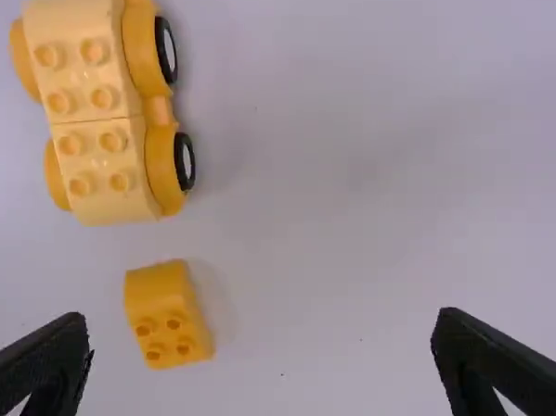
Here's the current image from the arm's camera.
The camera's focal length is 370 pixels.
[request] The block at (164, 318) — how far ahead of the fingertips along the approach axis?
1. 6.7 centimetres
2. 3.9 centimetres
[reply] 1
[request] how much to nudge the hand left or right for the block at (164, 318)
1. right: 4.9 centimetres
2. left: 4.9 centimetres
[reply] 2
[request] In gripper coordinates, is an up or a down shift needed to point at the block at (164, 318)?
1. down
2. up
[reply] 1
